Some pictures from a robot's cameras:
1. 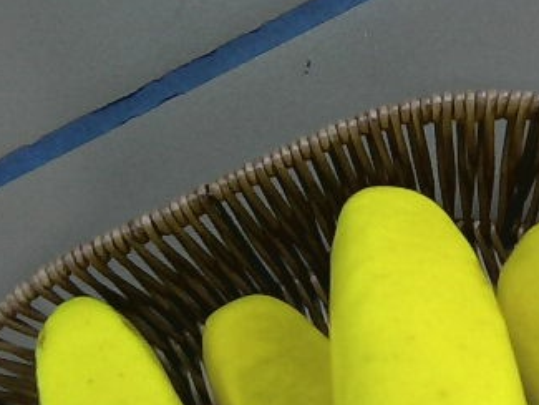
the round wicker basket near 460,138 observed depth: 9.4 inches
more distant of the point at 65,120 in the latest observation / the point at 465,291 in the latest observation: the point at 65,120 in the latest observation
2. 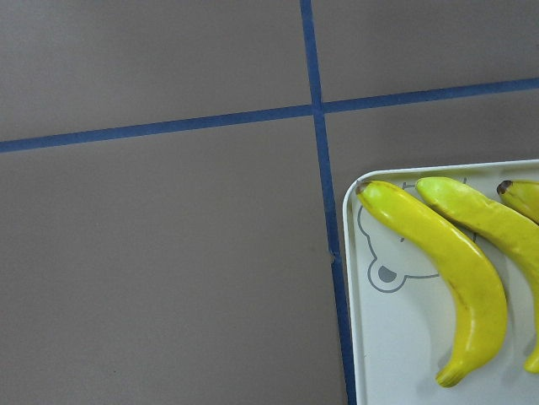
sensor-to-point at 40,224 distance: 14.3 inches
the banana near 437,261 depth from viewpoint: 12.9 inches
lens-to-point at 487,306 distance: 12.8 inches
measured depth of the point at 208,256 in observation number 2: 14.2 inches
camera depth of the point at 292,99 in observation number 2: 14.1 inches
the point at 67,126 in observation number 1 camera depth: 12.1 inches
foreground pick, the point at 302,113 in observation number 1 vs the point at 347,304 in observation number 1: the point at 347,304 in observation number 1
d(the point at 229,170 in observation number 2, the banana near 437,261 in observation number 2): 7.8 inches
